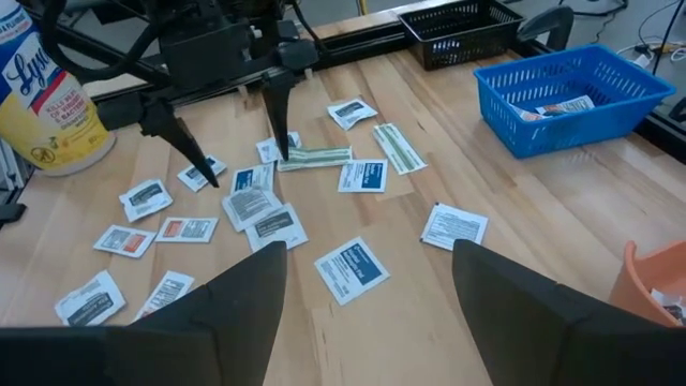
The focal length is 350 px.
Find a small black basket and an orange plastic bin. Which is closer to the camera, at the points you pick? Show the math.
Small black basket: at (448, 44), depth ≈ 48.7 cm
Orange plastic bin: at (656, 271), depth ≈ 23.9 cm
Comparison: 23.9 < 48.7
Closer to the camera: orange plastic bin
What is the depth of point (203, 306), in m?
0.063
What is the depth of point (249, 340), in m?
0.072
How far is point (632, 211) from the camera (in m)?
0.306
